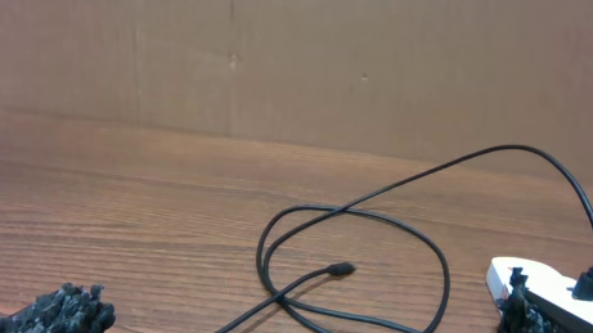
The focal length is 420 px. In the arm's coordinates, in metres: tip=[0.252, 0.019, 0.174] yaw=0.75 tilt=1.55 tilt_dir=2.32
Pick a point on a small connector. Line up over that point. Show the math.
Small connector: pixel (591, 280)
Where the gripper would land: below the image
Error right in the image ~ 0.206 m
Error up in the image ~ 0.150 m
Image right, in the arm's axes = (cos(yaw), sin(yaw)) = (cos(0.75), sin(0.75)) = (0.732, 0.682)
Image up, in the arm's axes = (-sin(yaw), cos(yaw)) = (-0.682, 0.732)
Move = error right * image right + error up * image up = 0.206 * (0.732, 0.682) + 0.150 * (-0.682, 0.732) = (0.048, 0.250) m
Goal = tip + move = (0.252, 0.019) + (0.048, 0.250) = (0.300, 0.269) m
Length of the move = sqrt(0.048**2 + 0.250**2) = 0.255 m
Lined up already (within 0.02 m)? 0.255 >= 0.02, so no
